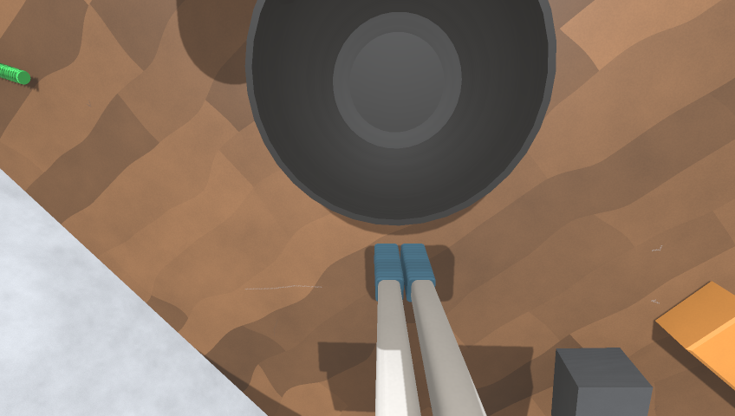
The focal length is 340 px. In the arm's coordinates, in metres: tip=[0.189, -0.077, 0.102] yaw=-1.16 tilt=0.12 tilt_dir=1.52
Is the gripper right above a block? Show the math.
Block: at (598, 384)
Going straight down, the gripper lands at: (401, 199)
Gap right in the picture ≈ 0.118 m
Gap up in the picture ≈ -0.100 m
Picture right, in the arm's axes = (cos(yaw), sin(yaw)) = (cos(-1.16), sin(-1.16)) = (0.399, -0.917)
Picture up, in the arm's axes = (-sin(yaw), cos(yaw)) = (0.917, 0.399)
Move = gap right * picture right + gap up * picture up = 0.118 * (0.399, -0.917) + (-0.100) * (0.917, 0.399) = (-0.045, -0.148) m
Goal = tip + move = (0.189, -0.077) + (-0.045, -0.148) = (0.144, -0.225) m
Length of the move = sqrt((-0.045)^2 + (-0.148)^2) = 0.155 m
Lined up (within 0.02 m)? 0.155 >= 0.02, so no
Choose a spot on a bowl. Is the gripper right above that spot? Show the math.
Bowl: at (400, 99)
Going straight down, the gripper lands at: (401, 199)
Gap right in the picture ≈ -0.002 m
Gap up in the picture ≈ 0.058 m
Picture right, in the arm's axes = (cos(yaw), sin(yaw)) = (cos(-1.16), sin(-1.16)) = (0.399, -0.917)
Picture up, in the arm's axes = (-sin(yaw), cos(yaw)) = (0.917, 0.399)
Move = gap right * picture right + gap up * picture up = -0.002 * (0.399, -0.917) + 0.058 * (0.917, 0.399) = (0.052, 0.025) m
Goal = tip + move = (0.189, -0.077) + (0.052, 0.025) = (0.241, -0.052) m
Length of the move = sqrt(0.052^2 + 0.025^2) = 0.058 m
Lined up (within 0.02 m)? 0.058 >= 0.02, so no
